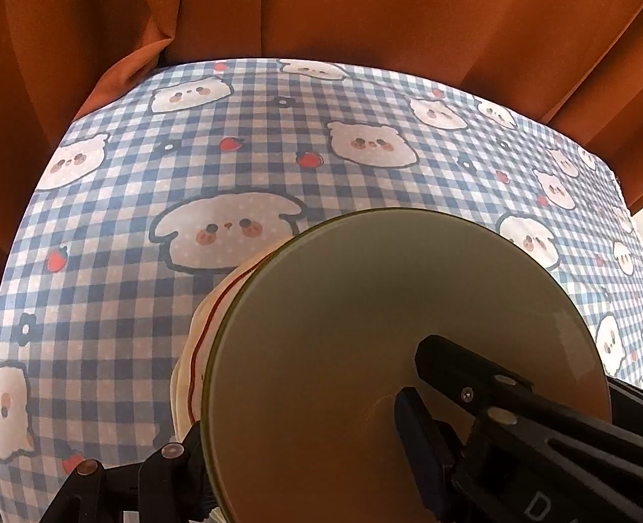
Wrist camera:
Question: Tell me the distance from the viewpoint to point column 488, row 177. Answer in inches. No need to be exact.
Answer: 14 inches

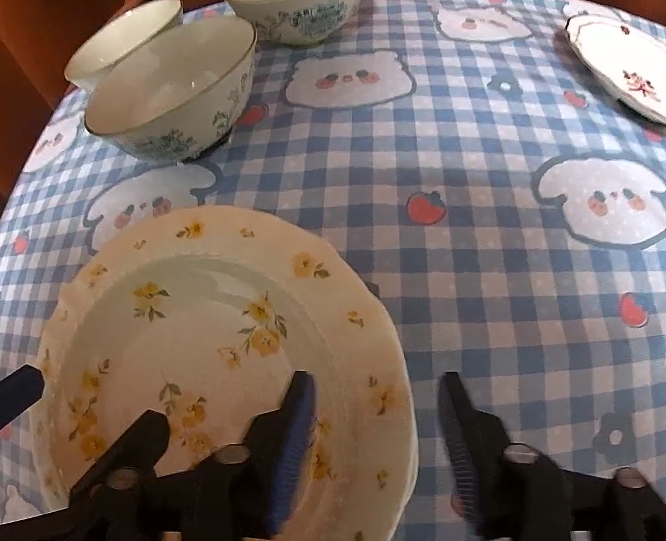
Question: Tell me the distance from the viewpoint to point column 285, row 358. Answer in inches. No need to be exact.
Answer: 7 inches

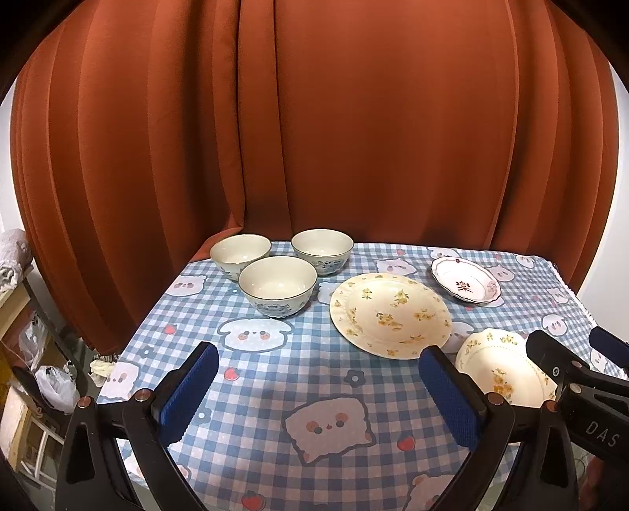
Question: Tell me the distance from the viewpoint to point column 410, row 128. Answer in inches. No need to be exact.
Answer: 18 inches

